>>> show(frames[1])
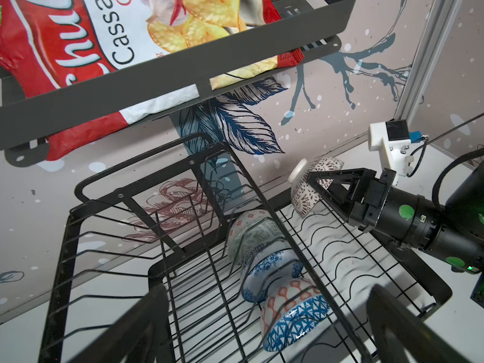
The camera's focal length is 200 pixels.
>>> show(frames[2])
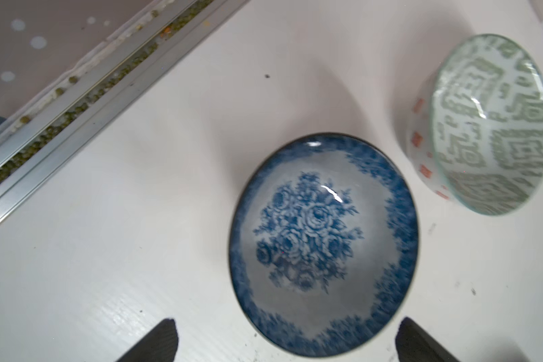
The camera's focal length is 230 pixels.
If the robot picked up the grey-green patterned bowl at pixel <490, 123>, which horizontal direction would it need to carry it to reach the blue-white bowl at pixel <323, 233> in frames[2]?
left
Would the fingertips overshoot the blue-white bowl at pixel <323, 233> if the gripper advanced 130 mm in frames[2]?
yes
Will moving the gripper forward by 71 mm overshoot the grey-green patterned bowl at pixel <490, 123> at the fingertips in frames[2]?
no
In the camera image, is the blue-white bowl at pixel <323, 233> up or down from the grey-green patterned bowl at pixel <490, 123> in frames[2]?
down
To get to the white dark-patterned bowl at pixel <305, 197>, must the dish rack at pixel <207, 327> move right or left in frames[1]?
right
